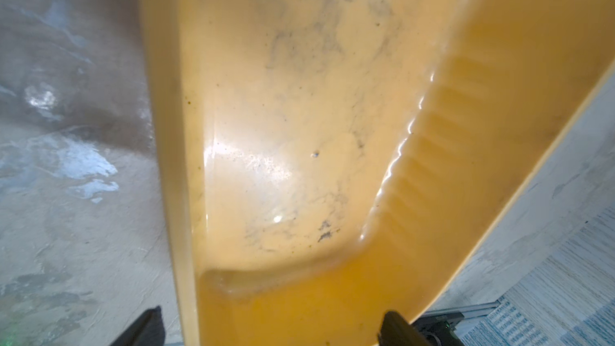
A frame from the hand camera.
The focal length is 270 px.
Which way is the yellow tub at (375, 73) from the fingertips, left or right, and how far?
Right by 5.0 cm
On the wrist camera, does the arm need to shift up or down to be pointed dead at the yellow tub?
Up
